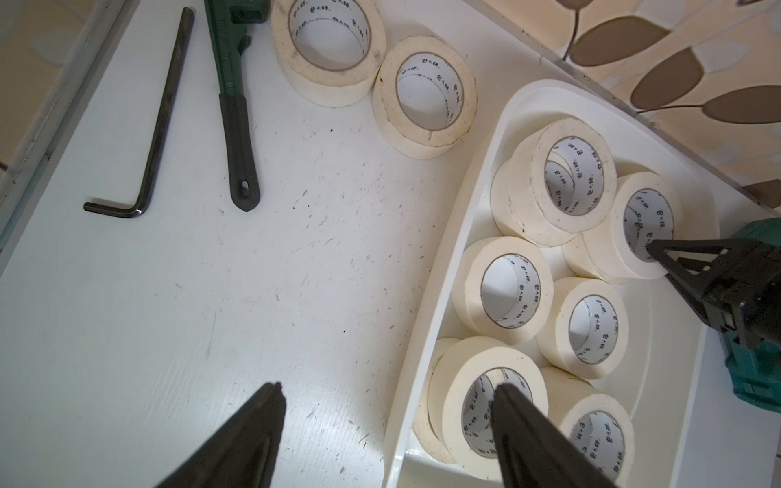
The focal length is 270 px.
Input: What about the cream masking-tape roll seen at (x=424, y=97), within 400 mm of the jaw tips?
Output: yes
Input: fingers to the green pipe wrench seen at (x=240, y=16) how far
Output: 353 mm
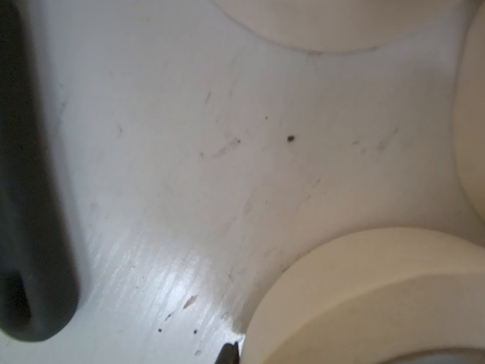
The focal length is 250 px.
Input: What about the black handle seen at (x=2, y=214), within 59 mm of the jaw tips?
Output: no
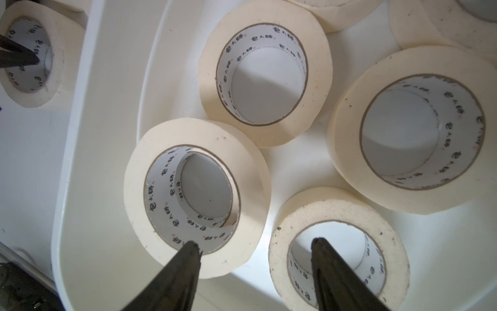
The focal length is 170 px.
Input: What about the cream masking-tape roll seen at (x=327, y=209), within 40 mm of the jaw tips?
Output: no
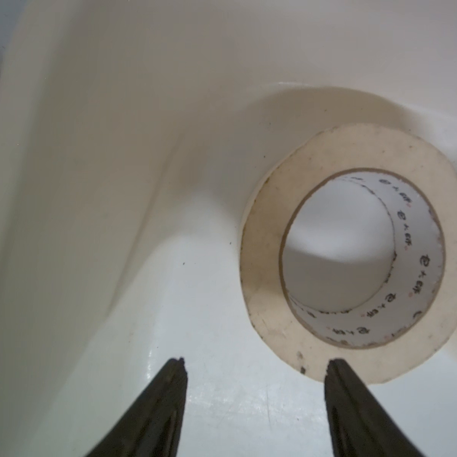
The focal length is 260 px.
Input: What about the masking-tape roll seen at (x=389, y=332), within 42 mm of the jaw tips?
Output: no
